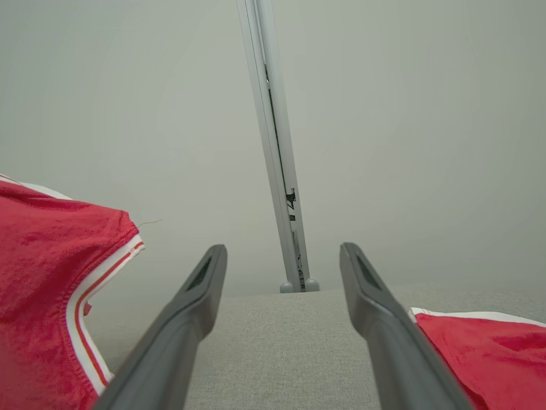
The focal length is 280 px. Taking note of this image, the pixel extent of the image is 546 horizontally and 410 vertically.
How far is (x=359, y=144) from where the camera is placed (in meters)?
0.659

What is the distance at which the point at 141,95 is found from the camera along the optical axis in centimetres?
70.3

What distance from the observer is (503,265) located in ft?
2.161

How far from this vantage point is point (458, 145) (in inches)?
24.39

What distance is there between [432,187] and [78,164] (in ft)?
2.964

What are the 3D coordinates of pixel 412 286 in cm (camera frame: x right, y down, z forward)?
(22.7, 13.4, 44.4)

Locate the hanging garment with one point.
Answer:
[19, 273]

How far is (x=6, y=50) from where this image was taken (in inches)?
28.49

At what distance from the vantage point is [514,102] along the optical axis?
58.0 cm

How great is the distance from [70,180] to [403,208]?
0.880 m

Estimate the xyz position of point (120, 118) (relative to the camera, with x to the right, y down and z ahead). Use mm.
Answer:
(-382, -216, 723)

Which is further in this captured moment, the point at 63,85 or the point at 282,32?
the point at 63,85

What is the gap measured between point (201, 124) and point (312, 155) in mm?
280

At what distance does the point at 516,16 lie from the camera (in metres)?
0.546

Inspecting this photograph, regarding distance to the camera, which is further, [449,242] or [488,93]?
[449,242]

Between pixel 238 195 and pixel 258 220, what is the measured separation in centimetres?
8.2

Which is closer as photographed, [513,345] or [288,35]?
[513,345]

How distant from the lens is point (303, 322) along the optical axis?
376mm
